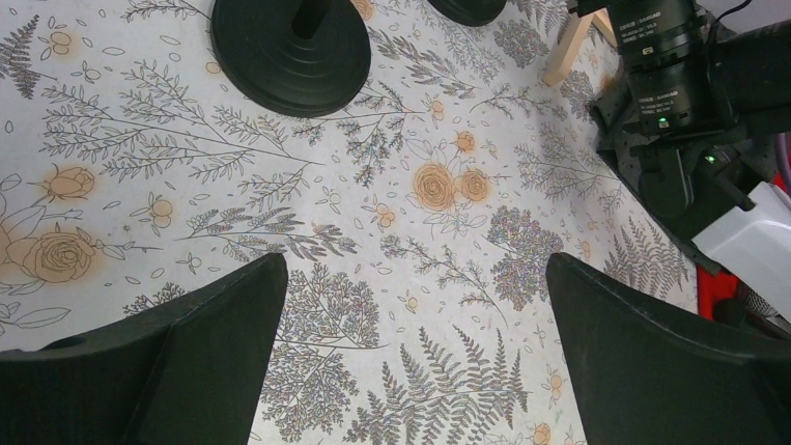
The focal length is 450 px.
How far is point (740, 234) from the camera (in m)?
0.327
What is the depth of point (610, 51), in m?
0.537
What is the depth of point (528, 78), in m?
0.449
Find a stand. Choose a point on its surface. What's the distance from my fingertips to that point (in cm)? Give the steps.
Where the fingertips would meet: pixel (419, 257), depth ≈ 14.9 cm
Stand: pixel (287, 29), depth ≈ 30.0 cm
Ahead = object depth - fingertip depth = 30.0 - 14.9 = 15.1 cm
Right of the fingertips ≈ -9.2 cm
Down from the fingertips ≈ -13.5 cm
Distance = sqrt(ahead^2 + right^2 + down^2) = sqrt(15.1^2 + (-9.2)^2 + (-13.5)^2) = 22.2 cm
